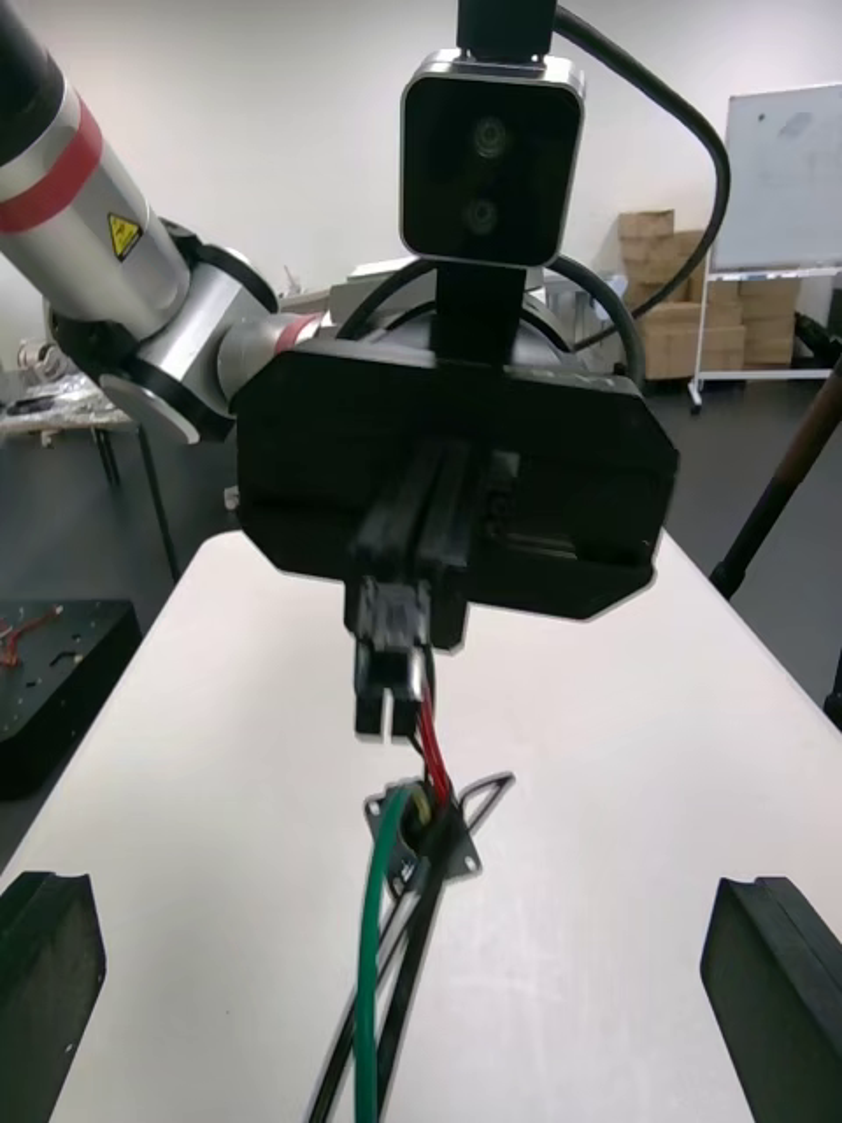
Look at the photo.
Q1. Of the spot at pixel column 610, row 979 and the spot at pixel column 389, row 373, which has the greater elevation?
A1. spot at pixel column 389, row 373

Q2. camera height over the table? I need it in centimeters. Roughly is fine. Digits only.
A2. 43

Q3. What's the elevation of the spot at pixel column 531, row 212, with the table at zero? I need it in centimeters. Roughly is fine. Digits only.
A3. 43

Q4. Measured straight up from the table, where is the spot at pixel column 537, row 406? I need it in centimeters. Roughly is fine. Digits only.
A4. 39

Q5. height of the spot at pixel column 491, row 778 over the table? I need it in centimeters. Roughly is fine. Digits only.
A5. 0

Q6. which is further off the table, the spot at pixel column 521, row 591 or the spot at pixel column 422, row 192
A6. spot at pixel column 422, row 192

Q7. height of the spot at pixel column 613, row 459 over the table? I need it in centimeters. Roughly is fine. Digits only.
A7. 37

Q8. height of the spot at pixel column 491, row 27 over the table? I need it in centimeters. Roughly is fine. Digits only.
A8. 47

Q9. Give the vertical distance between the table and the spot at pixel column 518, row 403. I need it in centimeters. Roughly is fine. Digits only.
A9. 39

